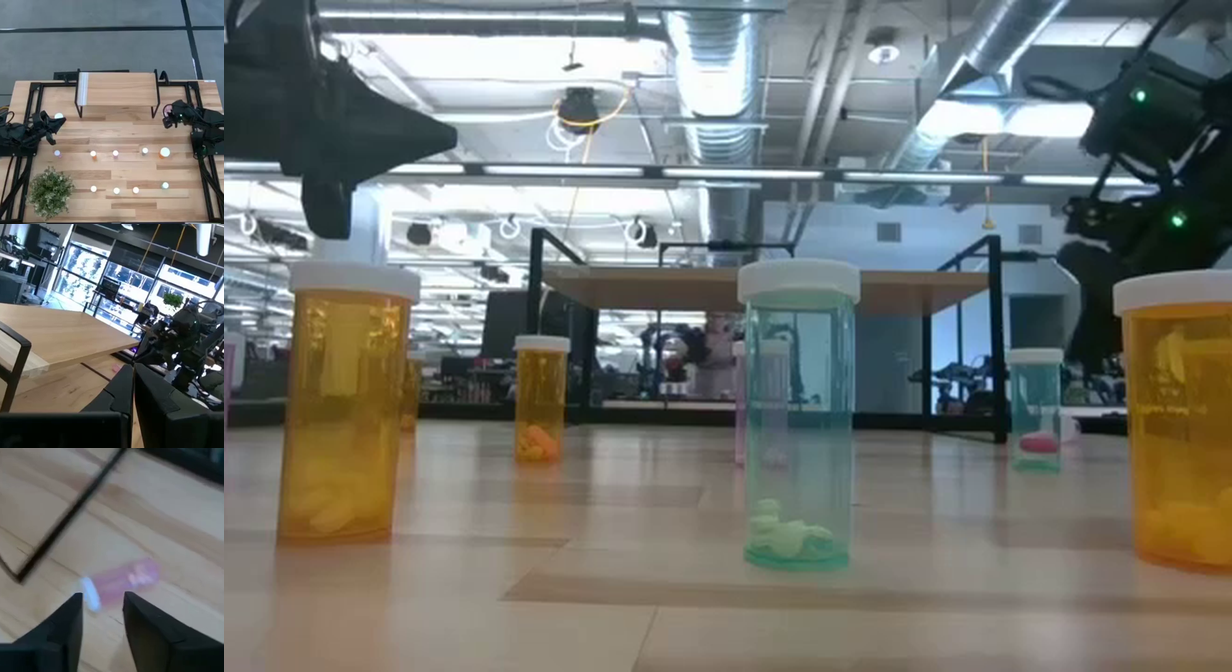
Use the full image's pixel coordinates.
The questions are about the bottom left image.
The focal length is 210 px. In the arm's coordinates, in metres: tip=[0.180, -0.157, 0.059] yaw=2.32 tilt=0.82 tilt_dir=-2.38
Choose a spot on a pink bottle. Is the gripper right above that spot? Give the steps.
Pink bottle: at (124, 580)
Going straight down, the gripper lands at: (99, 625)
Error right in the image ≈ 0.022 m
Error up in the image ≈ 0.038 m
Image right, in the arm's axes = (cos(yaw), sin(yaw)) = (cos(2.32), sin(2.32)) = (-0.681, 0.732)
Image up, in the arm's axes = (-sin(yaw), cos(yaw)) = (-0.732, -0.681)
Move = error right × image right + error up × image up = 0.022 × (-0.681, 0.732) + 0.038 × (-0.732, -0.681) = (-0.043, -0.010) m
Goal = tip + move = (0.180, -0.157) + (-0.043, -0.010) = (0.137, -0.167) m
Distance to move = √((-0.043)² + (-0.010)²) = 0.044 m
Lined up (within 0.02 m)? 0.044 ≥ 0.02, so no
